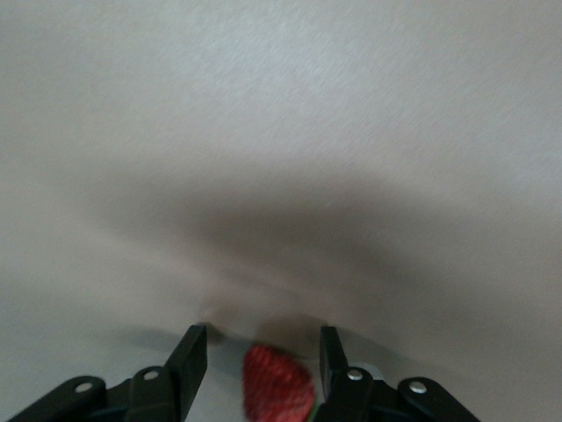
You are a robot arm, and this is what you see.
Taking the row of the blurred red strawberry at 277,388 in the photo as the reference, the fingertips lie above it.
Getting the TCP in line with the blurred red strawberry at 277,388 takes 0.8cm right and 0.8cm down.
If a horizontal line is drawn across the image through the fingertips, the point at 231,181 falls above it.
